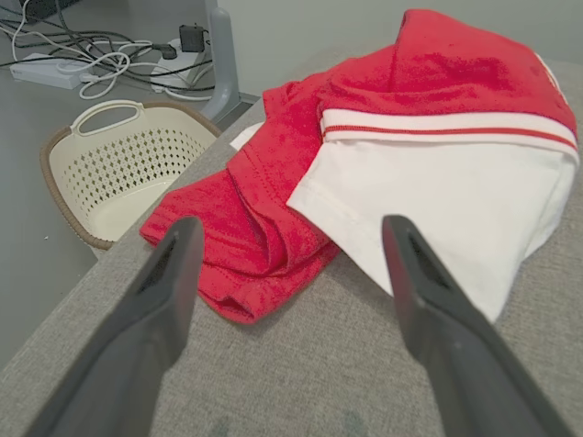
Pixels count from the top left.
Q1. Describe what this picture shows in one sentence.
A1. Two dark gripper fingers reach over a grey surface with a crumpled red and white piece of fabric on it, while a cream basket and some tangled cables sit on the floor beyond.

Q2. Check whether the distance from the camera to the point at (570,155) is below 10 centimetres. Reply YES or NO.
A2. NO.

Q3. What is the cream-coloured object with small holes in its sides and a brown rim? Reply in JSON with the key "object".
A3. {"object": "basket"}

Q4. When you look at this photo, can you tell me which of the two, the point seen at (414,150) or the point seen at (47,72), is positioned farther away from the camera that took it?
A4. The point seen at (47,72).

Q5. Need the farther of the point at (521,60) and the point at (30,179) from the camera.
A5. The point at (30,179).

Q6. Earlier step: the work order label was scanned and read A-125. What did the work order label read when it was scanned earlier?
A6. It read A-125.

